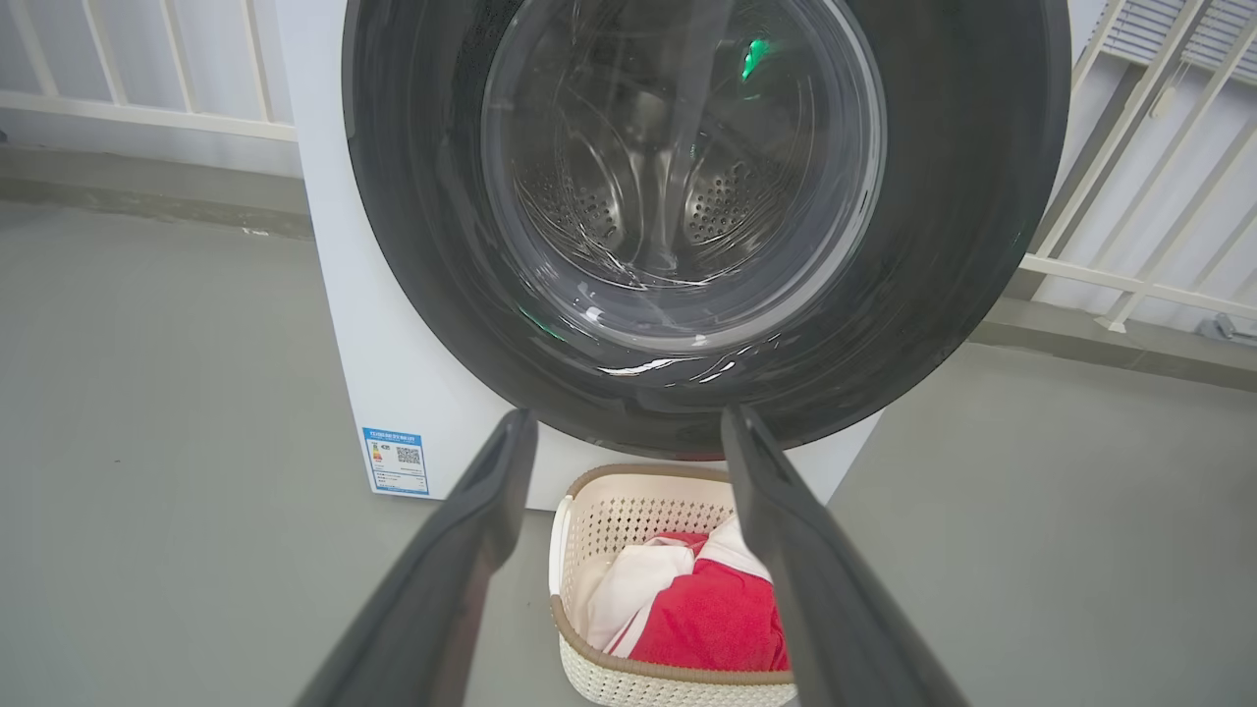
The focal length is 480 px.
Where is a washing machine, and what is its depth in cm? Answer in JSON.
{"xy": [573, 155], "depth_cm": 42.8}
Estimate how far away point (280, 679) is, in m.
0.42
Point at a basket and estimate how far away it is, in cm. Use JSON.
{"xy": [630, 502], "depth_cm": 60.0}
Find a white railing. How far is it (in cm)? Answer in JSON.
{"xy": [1088, 268], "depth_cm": 148.3}
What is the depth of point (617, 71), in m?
0.39
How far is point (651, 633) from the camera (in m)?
0.47
